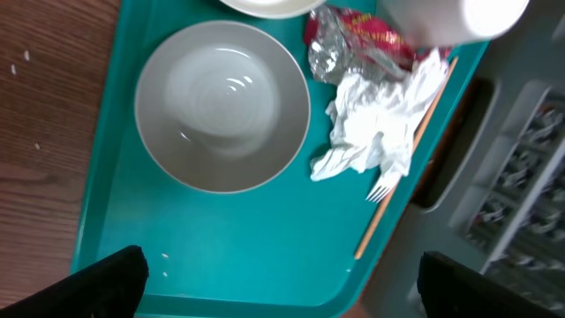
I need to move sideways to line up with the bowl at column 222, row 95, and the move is 2.0 inches to the left.
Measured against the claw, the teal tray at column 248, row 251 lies left.
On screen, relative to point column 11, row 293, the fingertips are higher.
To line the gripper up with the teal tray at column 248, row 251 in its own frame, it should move 1.4 inches to the left and 5.8 inches down.
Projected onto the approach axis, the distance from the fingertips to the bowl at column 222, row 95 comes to 6.5 inches.
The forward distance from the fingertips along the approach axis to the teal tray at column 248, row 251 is 6.2 inches.
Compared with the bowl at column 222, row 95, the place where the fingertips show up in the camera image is lower.
